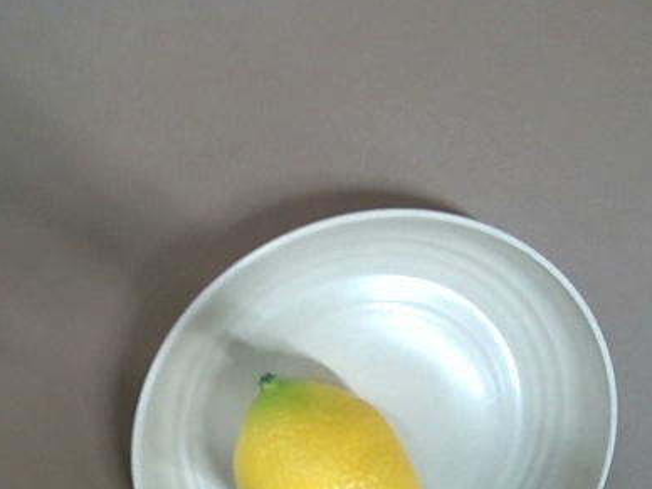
Relative to the camera, the lemon at column 326, row 484 sits at a depth of 20.4 cm.
The camera sees point column 321, row 220 at a depth of 25.5 cm.
A string stretched from the lemon at column 326, row 484 to point column 288, row 5 would measure 16.7 cm.
The range from the camera to point column 288, row 5 is 24.2 cm.
